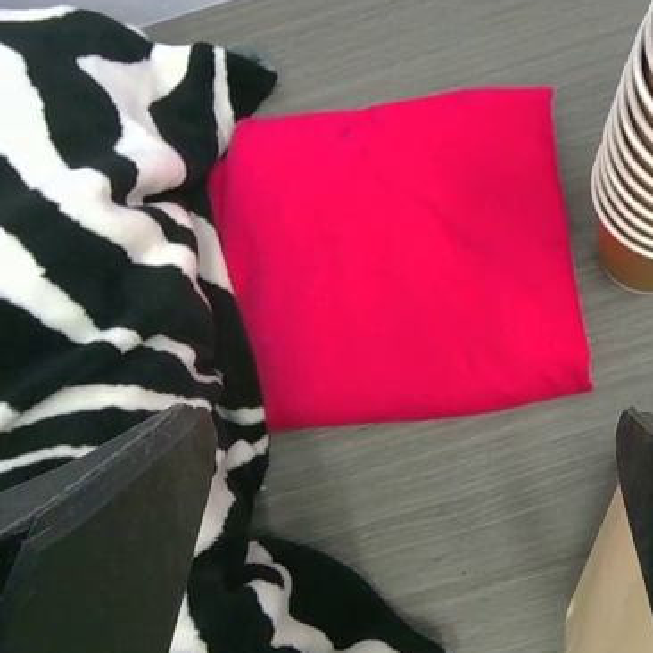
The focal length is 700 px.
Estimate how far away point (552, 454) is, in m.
0.427
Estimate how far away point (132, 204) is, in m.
0.401
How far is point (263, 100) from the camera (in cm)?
52.5
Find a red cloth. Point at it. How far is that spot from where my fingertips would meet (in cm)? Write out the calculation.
Where the fingertips would meet: at (414, 427), depth ≈ 14.9 cm
Red cloth: at (398, 248), depth ≈ 44.9 cm
Forward = object depth − fingertip depth = 44.9 − 14.9 = 30.0 cm
Right of the fingertips ≈ -1.7 cm
Down from the fingertips ≈ -7.7 cm
Distance = √(forward² + right² + down²) = √(30.0² + (-1.7)² + (-7.7)²) = 31.0 cm
